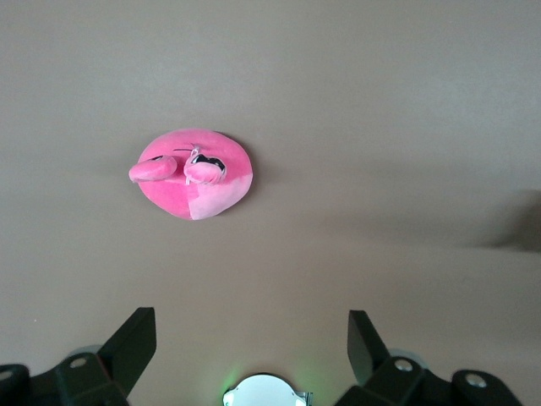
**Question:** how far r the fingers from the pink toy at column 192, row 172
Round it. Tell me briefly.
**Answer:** Measured from the fingertips, the pink toy at column 192, row 172 is 12 in away.

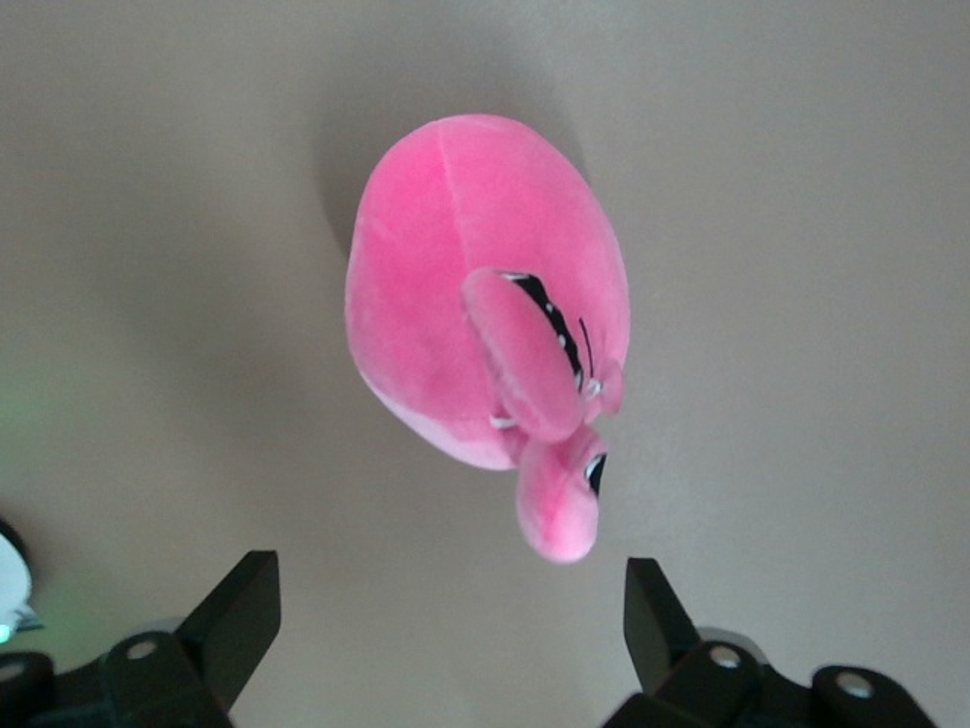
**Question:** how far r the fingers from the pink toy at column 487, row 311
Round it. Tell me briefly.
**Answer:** Measured from the fingertips, the pink toy at column 487, row 311 is 3 in away.

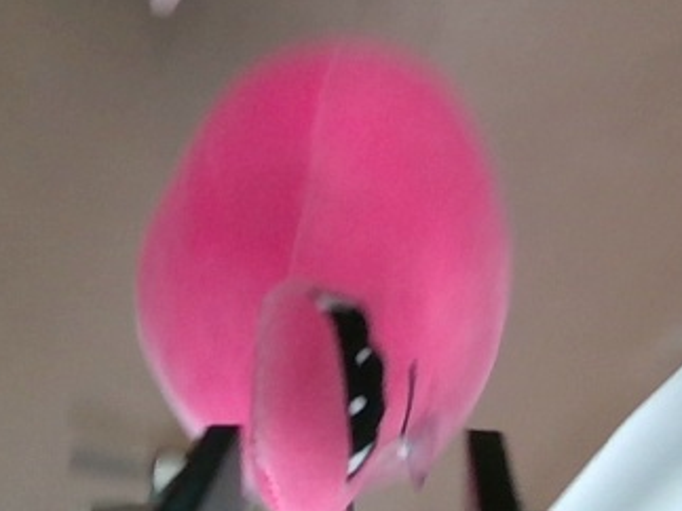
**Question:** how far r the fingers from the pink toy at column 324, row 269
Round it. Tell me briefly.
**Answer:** Measured from the fingertips, the pink toy at column 324, row 269 is 3 in away.

